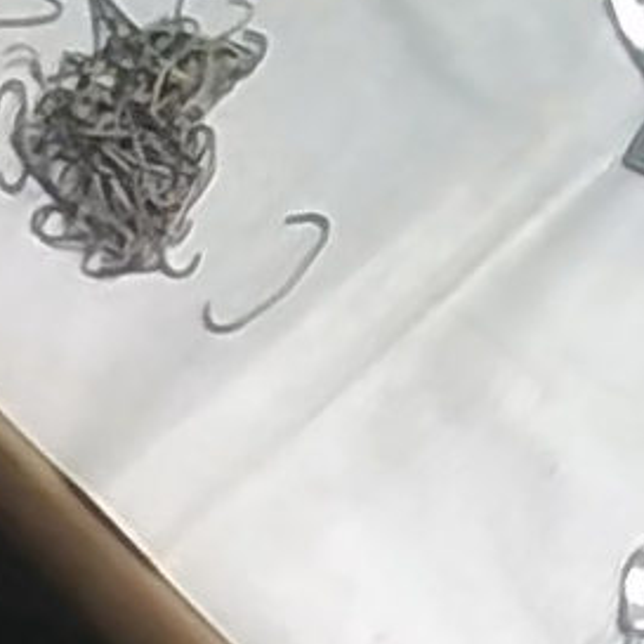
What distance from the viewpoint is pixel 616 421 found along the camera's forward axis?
426 mm

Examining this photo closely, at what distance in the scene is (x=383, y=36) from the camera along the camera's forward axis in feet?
1.593

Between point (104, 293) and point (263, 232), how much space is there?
0.050 meters

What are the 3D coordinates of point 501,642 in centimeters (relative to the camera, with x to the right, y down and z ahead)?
(4.7, 8.4, 40.1)

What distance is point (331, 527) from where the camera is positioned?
41.5 cm

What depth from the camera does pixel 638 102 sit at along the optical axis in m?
0.467

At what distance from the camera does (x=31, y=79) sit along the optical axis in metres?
0.481

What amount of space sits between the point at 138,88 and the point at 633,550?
0.665ft

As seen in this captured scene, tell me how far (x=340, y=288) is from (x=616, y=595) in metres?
0.116

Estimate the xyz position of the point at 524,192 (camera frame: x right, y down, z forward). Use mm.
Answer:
(61, -39, 457)

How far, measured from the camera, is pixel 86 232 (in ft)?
1.500

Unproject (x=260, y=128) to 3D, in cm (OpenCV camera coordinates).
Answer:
(-1.9, -6.0, 47.1)

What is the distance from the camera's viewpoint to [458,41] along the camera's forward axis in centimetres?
48.4

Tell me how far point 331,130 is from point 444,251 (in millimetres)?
55

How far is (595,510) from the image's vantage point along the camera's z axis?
1.362ft

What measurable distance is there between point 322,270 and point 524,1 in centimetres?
11.7

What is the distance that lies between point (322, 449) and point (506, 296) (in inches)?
2.80

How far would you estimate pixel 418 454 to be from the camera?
0.424 metres
